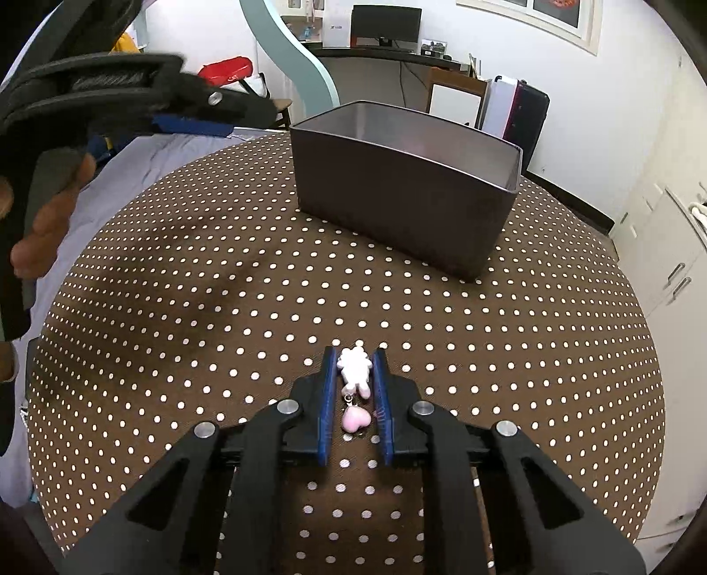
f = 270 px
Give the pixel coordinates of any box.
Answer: (406, 204)
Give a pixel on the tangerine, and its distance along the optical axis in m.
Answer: I'd need a view that shows the tangerine, and this one doesn't.
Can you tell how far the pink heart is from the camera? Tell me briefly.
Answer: That's 0.106 m.
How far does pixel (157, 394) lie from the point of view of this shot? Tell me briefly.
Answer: Roughly 0.110 m.
